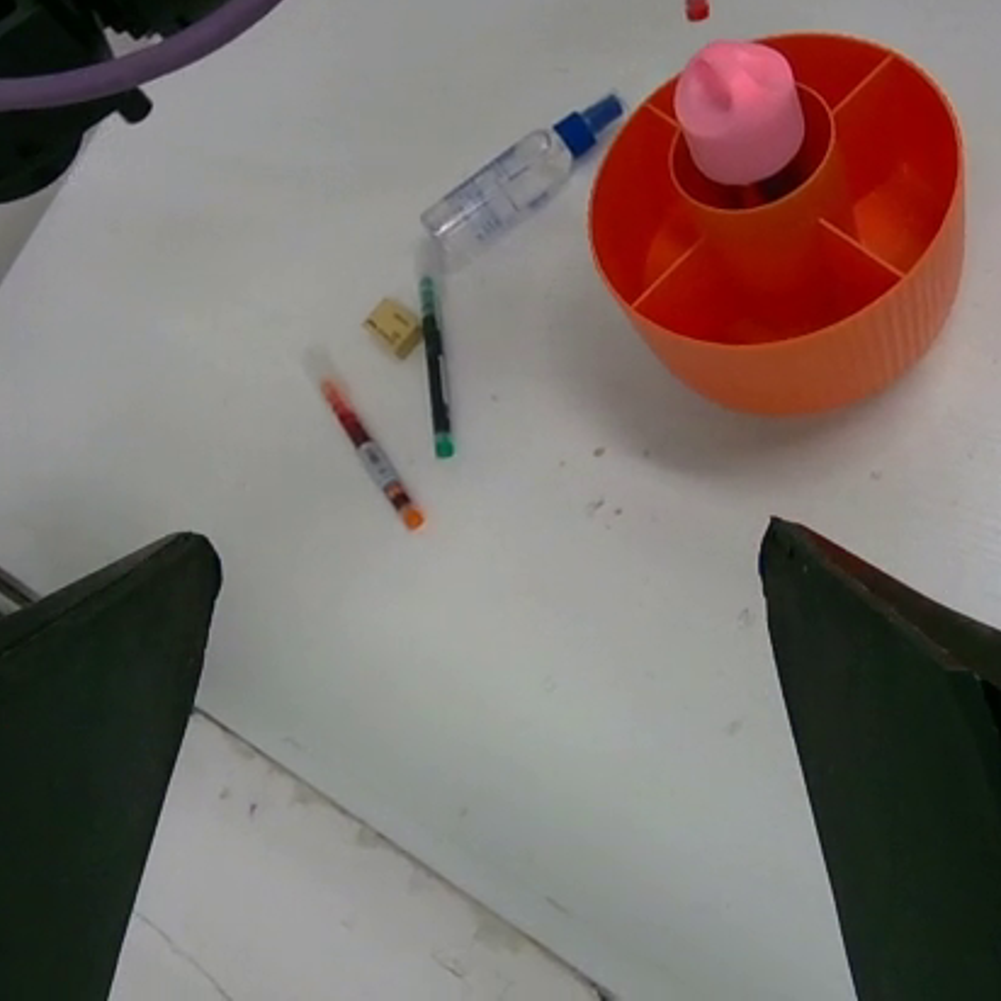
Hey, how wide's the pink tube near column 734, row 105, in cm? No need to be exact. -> About 4 cm across.
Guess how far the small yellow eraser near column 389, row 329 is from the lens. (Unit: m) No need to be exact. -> Roughly 0.54 m.
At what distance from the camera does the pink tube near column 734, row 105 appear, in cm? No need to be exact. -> I'd say 32 cm.
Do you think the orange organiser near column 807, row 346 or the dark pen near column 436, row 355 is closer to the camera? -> The orange organiser.
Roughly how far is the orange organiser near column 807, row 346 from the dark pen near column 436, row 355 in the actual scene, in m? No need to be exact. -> My estimate is 0.23 m.
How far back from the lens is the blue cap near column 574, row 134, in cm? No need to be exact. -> Close to 53 cm.
